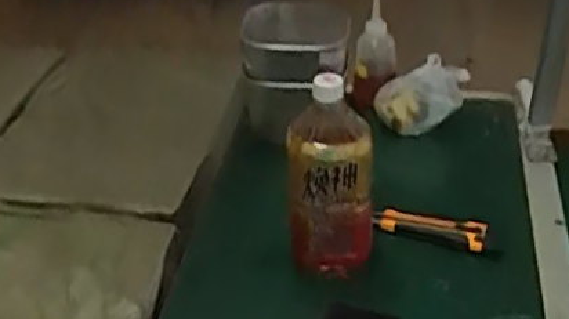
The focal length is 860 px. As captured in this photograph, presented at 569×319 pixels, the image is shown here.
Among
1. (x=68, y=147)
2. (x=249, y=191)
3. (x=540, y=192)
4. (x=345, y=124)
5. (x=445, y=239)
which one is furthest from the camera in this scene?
(x=68, y=147)

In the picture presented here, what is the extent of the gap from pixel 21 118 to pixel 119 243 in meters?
0.382

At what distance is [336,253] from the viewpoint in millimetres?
912

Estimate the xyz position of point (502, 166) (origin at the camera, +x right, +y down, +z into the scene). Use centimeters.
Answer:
(28.3, 0.9, 110.7)

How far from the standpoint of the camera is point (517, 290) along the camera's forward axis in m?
0.918

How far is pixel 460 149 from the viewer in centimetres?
114.2

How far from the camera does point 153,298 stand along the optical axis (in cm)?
112.5

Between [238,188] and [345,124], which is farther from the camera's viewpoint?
[238,188]

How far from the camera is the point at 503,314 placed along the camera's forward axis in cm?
90.5

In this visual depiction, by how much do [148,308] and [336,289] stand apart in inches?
10.82

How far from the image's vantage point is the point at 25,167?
4.558ft

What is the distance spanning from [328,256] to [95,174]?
55.1 centimetres

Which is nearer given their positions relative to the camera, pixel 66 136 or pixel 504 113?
pixel 504 113

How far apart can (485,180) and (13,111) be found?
0.796 m

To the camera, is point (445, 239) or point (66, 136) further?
point (66, 136)

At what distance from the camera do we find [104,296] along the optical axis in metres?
1.105

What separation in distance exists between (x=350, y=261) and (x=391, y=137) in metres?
0.345

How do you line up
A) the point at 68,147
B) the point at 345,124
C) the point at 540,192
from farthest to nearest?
the point at 68,147, the point at 540,192, the point at 345,124

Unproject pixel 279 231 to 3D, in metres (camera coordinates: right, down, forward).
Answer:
(-0.006, 0.093, 1.112)

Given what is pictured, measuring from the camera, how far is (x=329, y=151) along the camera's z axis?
2.849 ft

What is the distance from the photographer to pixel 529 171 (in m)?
1.120

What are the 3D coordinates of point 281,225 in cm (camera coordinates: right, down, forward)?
(-0.4, 8.6, 112.3)

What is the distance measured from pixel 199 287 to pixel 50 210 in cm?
26.5
